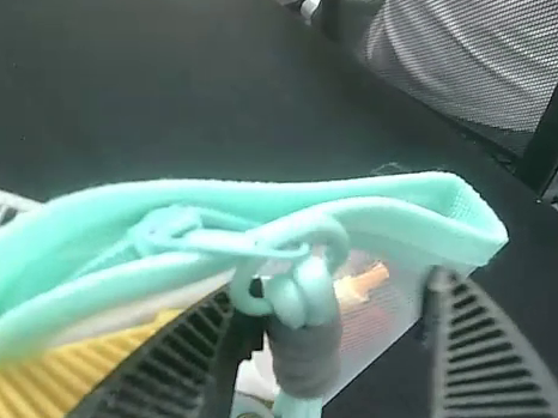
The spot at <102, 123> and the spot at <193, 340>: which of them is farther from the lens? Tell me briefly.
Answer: The spot at <102, 123> sits farther back.
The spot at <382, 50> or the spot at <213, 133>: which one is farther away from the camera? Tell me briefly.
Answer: the spot at <382, 50>
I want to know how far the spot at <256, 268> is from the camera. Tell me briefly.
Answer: Maybe 108 mm.
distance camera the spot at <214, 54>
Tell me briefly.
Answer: I'd estimate 543 mm.
